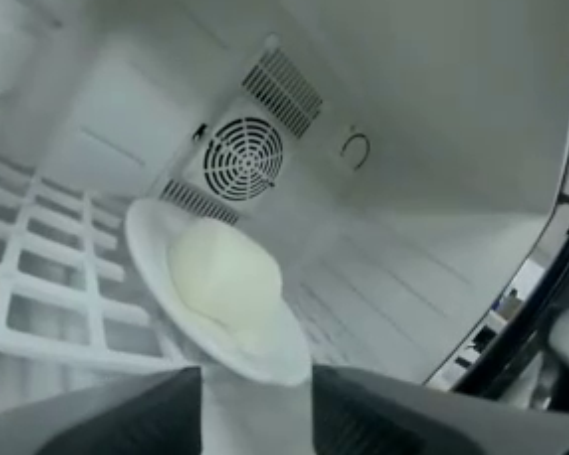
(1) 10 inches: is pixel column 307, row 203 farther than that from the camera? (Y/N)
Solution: Y
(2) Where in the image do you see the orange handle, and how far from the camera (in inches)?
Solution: I don't see the orange handle anywhere in the frame.
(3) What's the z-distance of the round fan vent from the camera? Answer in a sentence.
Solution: The distance between the lens and the round fan vent is 10.0 inches.
